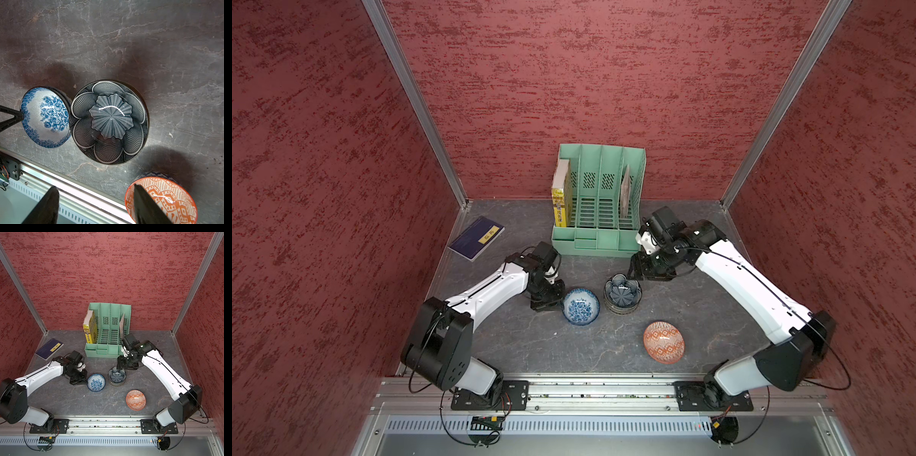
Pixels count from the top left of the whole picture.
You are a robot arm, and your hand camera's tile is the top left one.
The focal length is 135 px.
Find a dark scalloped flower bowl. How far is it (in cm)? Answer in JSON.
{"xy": [109, 122], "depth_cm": 23.2}
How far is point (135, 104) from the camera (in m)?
0.180
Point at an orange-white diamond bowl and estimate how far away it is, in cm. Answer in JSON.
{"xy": [168, 205], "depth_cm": 27.6}
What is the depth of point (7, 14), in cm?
32.6
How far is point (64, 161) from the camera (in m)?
0.370
